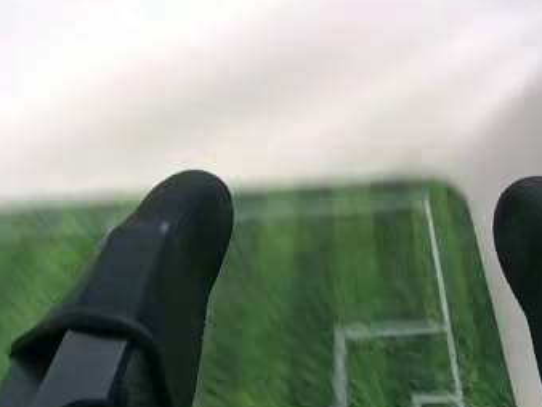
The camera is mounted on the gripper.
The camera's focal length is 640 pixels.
Prompt: What's the camera's distance to the surface at x=509, y=380, in inches? Format: JSON
Response: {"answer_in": 6.4}

Prompt: What's the camera's distance to the surface at x=401, y=79, in inches? Format: JSON
Response: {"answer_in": 10.6}

Prompt: What's the camera's distance to the surface at x=472, y=327, in inches? Format: JSON
Response: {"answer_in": 6.9}

Prompt: What's the camera's distance to the surface at x=143, y=322, in inches? Format: JSON
Response: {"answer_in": 2.7}

Prompt: What's the camera's distance to the surface at x=292, y=210, in inches? Format: JSON
Response: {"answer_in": 8.8}

Prompt: What's the camera's distance to the surface at x=393, y=212, in inches? Format: JSON
Response: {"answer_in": 8.4}

Prompt: Depth reading at the surface at x=457, y=204, in inches? Format: JSON
Response: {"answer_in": 8.3}

